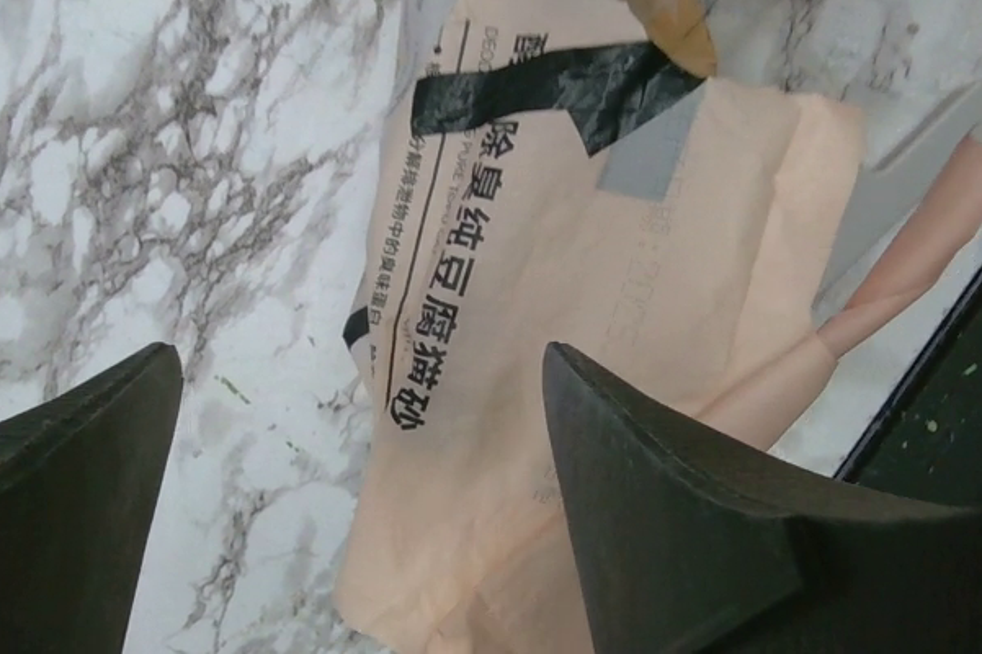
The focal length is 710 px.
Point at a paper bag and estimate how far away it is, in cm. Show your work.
Position in the image: (615, 192)
Endpoints: (369, 239), (811, 322)
Size in pixels = sqrt((811 - 369)^2 + (322 - 239)^2) = 450 px
Physical size: about 11.8 cm
Depth = focal length * physical size / size in pixels = 710 * 11.8 / 450 = 18.6 cm
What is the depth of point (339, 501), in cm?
38.3
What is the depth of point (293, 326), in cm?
39.4
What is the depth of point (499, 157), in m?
0.188
